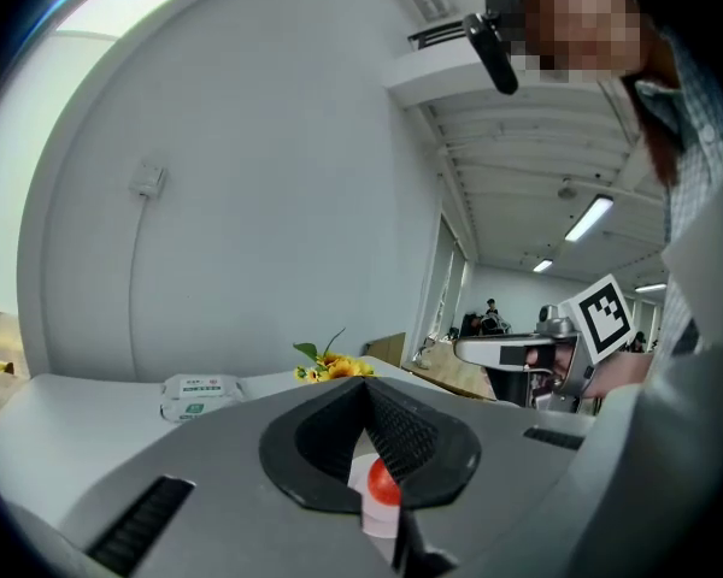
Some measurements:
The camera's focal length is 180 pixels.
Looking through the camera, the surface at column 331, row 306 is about 84.2 centimetres away.
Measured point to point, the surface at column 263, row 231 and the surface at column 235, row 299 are 23.6 centimetres apart.
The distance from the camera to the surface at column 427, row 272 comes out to 177.7 centimetres.
